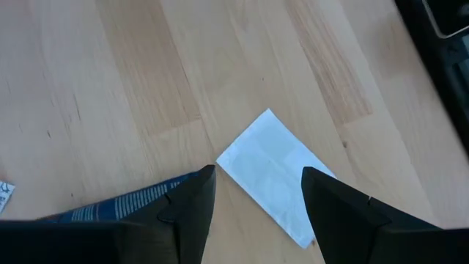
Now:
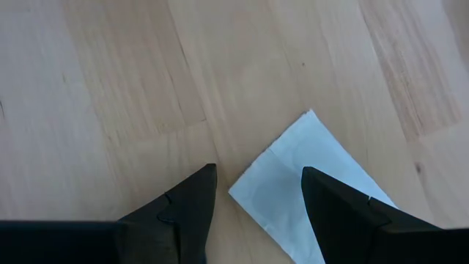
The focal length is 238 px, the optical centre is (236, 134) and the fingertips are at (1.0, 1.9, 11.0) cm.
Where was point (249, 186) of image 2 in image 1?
[230, 158]
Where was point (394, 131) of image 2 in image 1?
[326, 121]
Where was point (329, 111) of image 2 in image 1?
[281, 109]
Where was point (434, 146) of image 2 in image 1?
[355, 129]
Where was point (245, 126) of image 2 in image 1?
[226, 121]
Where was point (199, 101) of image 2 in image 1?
[197, 107]
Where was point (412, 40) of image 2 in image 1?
[336, 62]
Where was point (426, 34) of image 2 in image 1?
[345, 58]
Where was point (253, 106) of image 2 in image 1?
[231, 109]
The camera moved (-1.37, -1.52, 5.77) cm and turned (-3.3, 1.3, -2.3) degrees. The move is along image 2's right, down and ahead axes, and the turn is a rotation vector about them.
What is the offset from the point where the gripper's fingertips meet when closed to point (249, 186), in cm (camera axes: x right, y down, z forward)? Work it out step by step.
Same point in image 1: (230, 158)
Lens distortion: small
With the camera's turn undone = (230, 158) rotated by (3.3, -1.3, 2.3) degrees = (224, 144)
Parallax in y = 144 − 186 = -42 px
Pixels from centre = 144 − 134 = 10 px
Depth = (focal length × move down − pixels from centre × move ahead) ÷ parallax = (238 × (-1.52) − 10 × 5.77) ÷ (-42) = (-361.76 − 57.7) ÷ (-42) = -419.46 ÷ (-42) = 10.0 cm
Right of the camera = (x − centre x) × depth ÷ focal length = (249 − 236) × 10.0 ÷ 238 = 0.5 cm
Down from the camera = (y − centre y) × depth ÷ focal length = (186 − 134) × 10.0 ÷ 238 = 2.2 cm
From the fingertips = (right, down, depth) − fingertips = (0.5, 2.2, 10.0) − (1.0, 1.9, 11.0) = (-0.5, 0.3, -1.0) cm
If I closed now, would that point be between the fingertips? yes
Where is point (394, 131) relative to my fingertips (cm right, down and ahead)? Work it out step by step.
Same point in image 1: (326, 121)
Lens distortion: small
With the camera's turn undone = (326, 121) rotated by (3.3, -1.3, 2.3) degrees = (321, 111)
Parallax in x = 321 − 394 = -73 px
Pixels from centre = 321 − 236 = 85 px
Depth = (focal length × move right − pixels from centre × move ahead) ÷ parallax = (238 × (-1.37) − 85 × 5.77) ÷ (-73) = (-326.06 − 490.45) ÷ (-73) = -816.51 ÷ (-73) = 11.2 cm
Right of the camera = (x − centre x) × depth ÷ focal length = (394 − 236) × 11.2 ÷ 238 = 7.4 cm
Down from the camera = (y − centre y) × depth ÷ focal length = (131 − 134) × 11.2 ÷ 238 = -0.1 cm
From the fingertips = (right, down, depth) − fingertips = (7.4, -0.1, 11.2) − (1.0, 1.9, 11.0) = (6.4, -2.0, 0.2) cm
If I closed now, would that point be between the fingertips? no
